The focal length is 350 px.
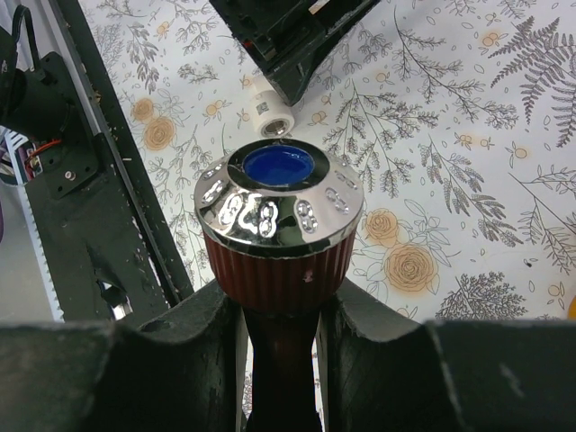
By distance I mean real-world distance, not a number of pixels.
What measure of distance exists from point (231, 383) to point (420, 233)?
23.9cm

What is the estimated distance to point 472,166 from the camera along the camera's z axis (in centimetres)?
28.6

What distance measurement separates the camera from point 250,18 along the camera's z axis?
9.14 inches

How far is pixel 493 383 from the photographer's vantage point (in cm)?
3.1

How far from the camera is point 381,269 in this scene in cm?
28.8

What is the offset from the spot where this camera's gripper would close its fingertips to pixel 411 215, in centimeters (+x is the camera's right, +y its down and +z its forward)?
(10.6, -1.9, 14.1)

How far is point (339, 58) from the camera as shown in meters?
0.341

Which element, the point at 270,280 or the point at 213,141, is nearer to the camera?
the point at 270,280

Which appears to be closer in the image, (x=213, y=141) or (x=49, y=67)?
(x=213, y=141)

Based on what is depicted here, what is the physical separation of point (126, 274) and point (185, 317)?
306 millimetres

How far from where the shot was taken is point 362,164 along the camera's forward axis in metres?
0.312

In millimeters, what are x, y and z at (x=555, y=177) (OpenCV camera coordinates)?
(206, -30, 267)

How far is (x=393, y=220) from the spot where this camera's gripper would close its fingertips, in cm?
17.2

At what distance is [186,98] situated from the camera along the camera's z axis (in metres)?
0.383

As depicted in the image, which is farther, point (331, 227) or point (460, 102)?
point (460, 102)

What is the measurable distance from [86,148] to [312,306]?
0.395 metres

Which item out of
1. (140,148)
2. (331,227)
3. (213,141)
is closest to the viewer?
(331,227)

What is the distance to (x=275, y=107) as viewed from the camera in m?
0.327

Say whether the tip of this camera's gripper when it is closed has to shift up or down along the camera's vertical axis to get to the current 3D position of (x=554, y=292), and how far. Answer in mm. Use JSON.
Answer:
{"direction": "down", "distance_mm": 36}

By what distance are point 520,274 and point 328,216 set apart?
0.251 meters

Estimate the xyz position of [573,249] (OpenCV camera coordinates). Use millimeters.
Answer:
(209, 24, 254)

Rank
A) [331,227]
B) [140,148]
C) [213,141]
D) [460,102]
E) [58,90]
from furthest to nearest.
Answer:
[58,90] > [140,148] > [213,141] > [460,102] > [331,227]

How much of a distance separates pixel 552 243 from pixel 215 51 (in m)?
0.364

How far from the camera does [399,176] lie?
30.0 centimetres

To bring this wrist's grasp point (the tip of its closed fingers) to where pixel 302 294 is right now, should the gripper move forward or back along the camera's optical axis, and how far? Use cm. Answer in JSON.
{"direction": "back", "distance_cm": 6.6}

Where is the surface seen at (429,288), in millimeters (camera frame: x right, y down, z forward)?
(112, 56, 275)
